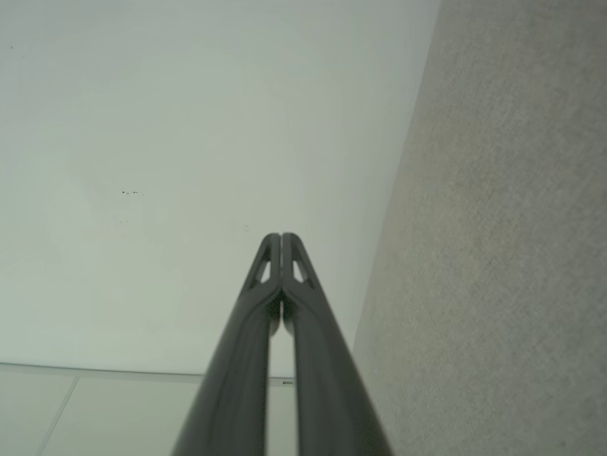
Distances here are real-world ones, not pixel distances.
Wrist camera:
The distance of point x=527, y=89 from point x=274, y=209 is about 516 mm.
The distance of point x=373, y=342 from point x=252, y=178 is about 369 mm.
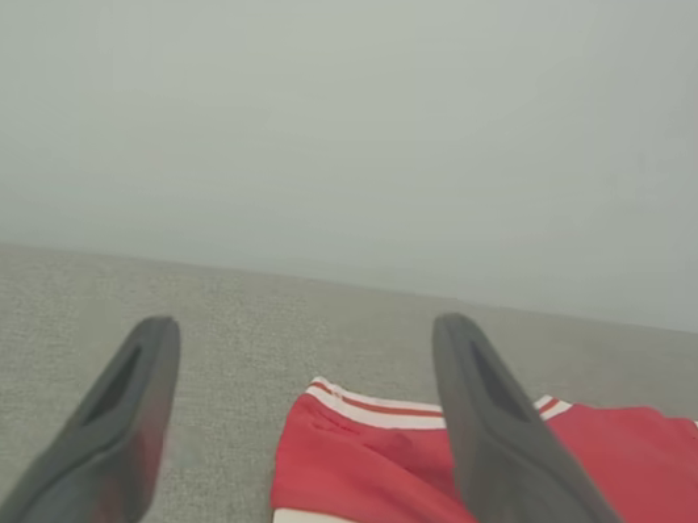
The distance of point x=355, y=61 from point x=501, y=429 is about 562 mm.
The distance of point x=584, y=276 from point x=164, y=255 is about 480 mm.
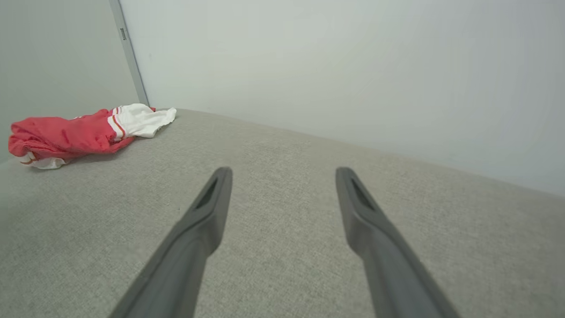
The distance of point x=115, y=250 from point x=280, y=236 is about 145 mm.
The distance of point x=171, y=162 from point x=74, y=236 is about 136 mm.
